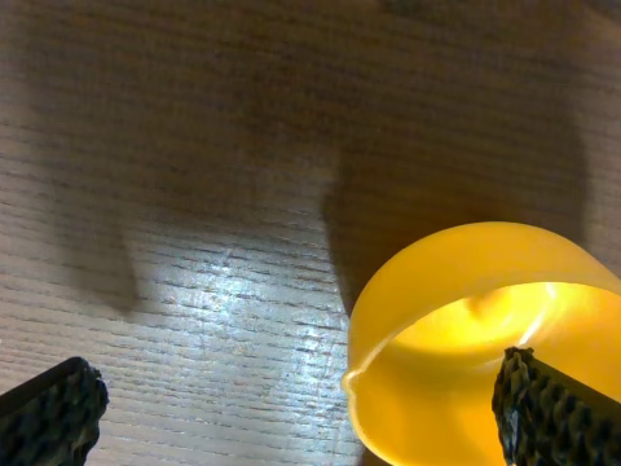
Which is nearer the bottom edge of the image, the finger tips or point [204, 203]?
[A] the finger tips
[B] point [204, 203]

[A] the finger tips

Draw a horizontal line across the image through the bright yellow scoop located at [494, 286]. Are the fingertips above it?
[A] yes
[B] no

[B] no

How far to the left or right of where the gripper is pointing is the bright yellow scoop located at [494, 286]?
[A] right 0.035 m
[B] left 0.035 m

[A] right 0.035 m

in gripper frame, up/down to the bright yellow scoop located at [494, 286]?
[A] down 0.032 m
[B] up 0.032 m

[B] up 0.032 m

